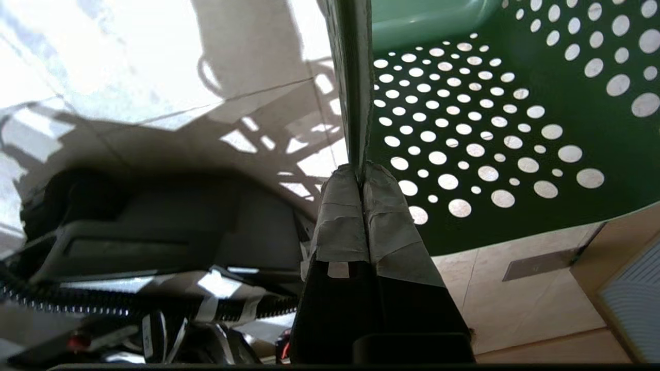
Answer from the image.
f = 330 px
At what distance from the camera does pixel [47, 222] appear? 47.3 centimetres
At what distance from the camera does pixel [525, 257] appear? 107.9 centimetres
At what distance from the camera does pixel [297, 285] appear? 50.6 centimetres
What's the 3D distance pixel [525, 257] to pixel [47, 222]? 122.0 centimetres
